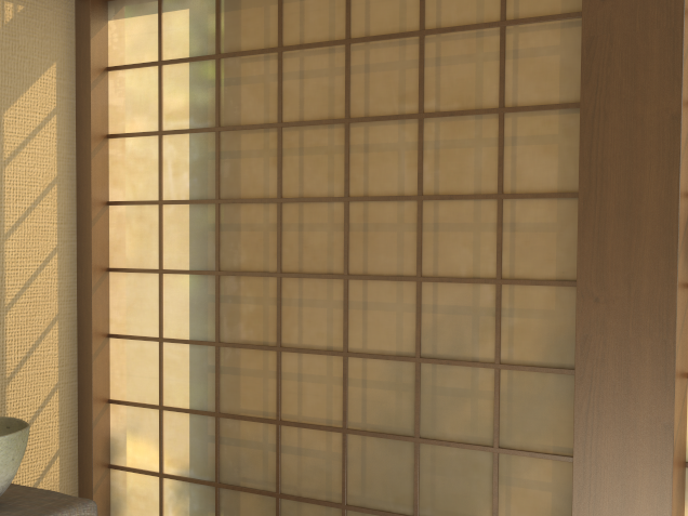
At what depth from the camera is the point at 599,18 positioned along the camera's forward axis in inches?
103

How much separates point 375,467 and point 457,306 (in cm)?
59

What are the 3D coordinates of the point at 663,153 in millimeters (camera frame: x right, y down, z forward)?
(825, -270, 2538)

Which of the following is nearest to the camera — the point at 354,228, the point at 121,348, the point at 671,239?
the point at 671,239

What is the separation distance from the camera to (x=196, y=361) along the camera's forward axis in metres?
3.39

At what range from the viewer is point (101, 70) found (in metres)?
3.53

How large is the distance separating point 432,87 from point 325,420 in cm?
112

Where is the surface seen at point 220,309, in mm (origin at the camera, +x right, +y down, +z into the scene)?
(-434, 182, 3338)

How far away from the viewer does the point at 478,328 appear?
2.88 m

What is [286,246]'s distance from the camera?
320 cm

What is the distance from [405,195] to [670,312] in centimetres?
87

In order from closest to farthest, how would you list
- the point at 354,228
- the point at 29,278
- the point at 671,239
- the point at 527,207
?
the point at 671,239, the point at 527,207, the point at 354,228, the point at 29,278

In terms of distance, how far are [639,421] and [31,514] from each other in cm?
165

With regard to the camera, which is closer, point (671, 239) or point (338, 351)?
point (671, 239)

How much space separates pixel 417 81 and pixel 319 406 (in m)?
1.09

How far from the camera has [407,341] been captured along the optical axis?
3.00 meters

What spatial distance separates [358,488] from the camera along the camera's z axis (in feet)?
10.1

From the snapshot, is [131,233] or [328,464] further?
[131,233]

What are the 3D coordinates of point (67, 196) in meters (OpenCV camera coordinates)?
(-1.02, -0.23, 3.49)

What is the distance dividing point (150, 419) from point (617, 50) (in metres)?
2.04

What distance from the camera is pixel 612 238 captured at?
2602 mm

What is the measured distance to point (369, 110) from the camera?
305 centimetres
